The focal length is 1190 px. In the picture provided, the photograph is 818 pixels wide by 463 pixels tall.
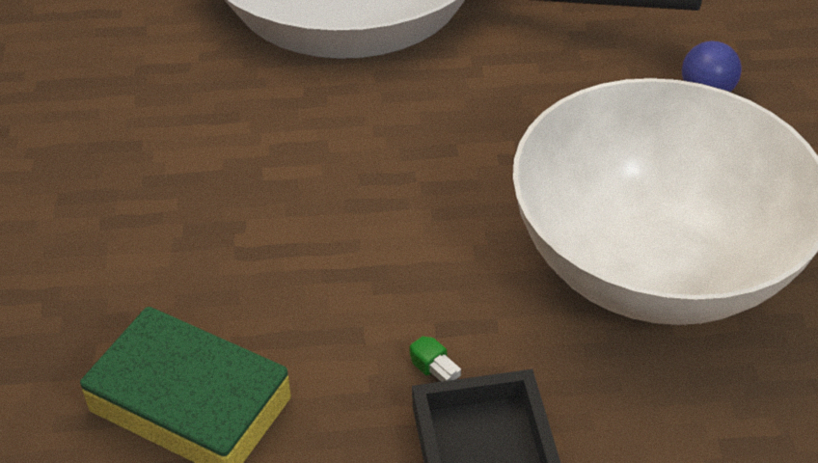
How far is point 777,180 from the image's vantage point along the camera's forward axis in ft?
2.535

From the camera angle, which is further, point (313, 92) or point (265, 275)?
point (313, 92)

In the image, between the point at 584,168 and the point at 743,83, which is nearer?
the point at 584,168

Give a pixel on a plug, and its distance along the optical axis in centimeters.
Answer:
(433,359), 71.2 centimeters

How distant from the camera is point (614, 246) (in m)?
0.787

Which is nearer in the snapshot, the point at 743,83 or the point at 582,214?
the point at 582,214

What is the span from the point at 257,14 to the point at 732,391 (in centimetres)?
44.1

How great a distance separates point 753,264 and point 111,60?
50.7 cm

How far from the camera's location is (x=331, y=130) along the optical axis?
87.3 cm

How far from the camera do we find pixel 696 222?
800mm

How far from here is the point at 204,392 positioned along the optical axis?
67.7cm

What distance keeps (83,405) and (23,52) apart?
35.4 centimetres

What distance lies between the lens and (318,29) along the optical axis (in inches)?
34.80

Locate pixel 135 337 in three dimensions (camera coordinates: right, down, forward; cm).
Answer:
(-16.1, 6.2, 70.4)

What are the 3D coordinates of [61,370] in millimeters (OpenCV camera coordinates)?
(-211, 84, 723)

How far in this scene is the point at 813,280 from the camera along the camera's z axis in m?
0.771

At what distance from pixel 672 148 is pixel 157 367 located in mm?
372

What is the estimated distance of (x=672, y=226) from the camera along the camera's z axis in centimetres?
79.9

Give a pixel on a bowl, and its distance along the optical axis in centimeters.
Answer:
(668, 199), 81.2 centimeters
